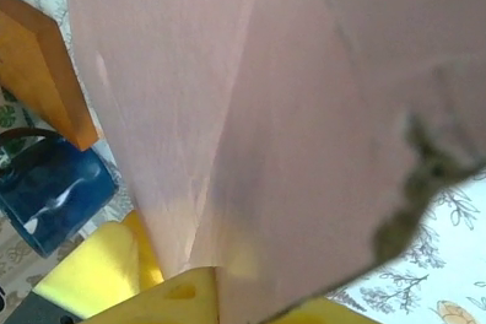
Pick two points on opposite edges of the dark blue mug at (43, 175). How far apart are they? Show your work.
Physical size ≈ 10.5 cm
Edges: (7, 130), (83, 225)
Apparent size = √((83 − 7)² + (225 − 130)²) = 122 px
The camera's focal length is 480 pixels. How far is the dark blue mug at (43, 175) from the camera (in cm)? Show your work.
Depth = focal length × physical size / apparent size = 480 × 10.5 / 122 = 41.3 cm
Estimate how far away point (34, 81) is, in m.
0.37
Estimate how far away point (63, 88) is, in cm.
34.8
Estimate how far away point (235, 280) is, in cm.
8.0
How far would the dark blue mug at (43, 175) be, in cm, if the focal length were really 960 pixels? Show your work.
Depth = focal length × physical size / apparent size = 960 × 10.5 / 122 = 82.6 cm
